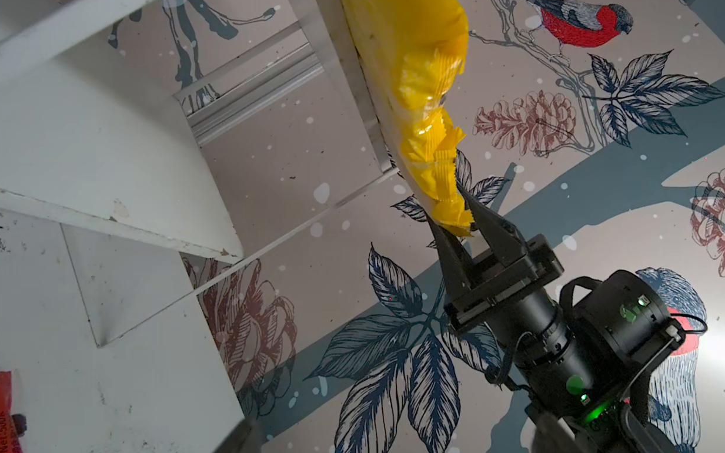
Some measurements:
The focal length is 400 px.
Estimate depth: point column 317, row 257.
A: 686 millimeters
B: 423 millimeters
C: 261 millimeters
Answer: A: 686 millimeters
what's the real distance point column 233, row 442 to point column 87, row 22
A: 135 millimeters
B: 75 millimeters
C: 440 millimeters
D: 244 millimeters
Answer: A: 135 millimeters
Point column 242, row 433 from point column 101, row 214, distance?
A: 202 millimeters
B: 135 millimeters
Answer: A: 202 millimeters
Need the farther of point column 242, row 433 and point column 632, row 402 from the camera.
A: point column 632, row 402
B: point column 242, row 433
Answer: A: point column 632, row 402
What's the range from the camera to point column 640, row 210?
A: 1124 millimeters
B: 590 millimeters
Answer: B: 590 millimeters
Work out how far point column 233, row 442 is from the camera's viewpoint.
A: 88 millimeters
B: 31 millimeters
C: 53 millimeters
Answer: A: 88 millimeters
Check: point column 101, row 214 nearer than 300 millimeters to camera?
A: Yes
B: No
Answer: A: Yes
